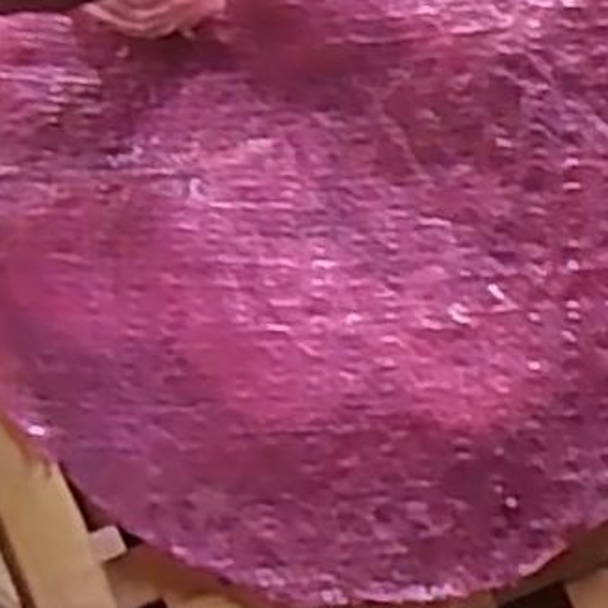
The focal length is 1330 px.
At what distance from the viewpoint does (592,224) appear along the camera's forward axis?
50.6 cm

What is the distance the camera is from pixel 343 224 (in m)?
0.518

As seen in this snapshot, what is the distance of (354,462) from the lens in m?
0.491

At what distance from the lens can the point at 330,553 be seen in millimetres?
485

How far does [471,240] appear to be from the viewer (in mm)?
508

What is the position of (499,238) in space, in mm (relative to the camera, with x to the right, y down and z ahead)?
(75, -25, 507)

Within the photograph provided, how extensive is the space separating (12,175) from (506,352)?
8.04 inches

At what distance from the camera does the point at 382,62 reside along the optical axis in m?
0.527

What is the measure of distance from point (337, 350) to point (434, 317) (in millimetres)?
38

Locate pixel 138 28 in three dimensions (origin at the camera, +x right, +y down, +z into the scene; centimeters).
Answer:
(-6.8, -11.3, 54.8)

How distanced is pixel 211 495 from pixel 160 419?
0.110 ft

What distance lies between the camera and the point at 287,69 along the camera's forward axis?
1.756ft

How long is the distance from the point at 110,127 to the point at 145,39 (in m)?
0.041

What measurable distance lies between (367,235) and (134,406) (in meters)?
0.108

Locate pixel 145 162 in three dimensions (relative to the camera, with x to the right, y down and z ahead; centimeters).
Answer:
(-6.2, -5.6, 53.1)

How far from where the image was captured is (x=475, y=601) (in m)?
0.480

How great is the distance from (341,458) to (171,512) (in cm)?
6.3

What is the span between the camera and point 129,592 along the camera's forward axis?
19.26 inches
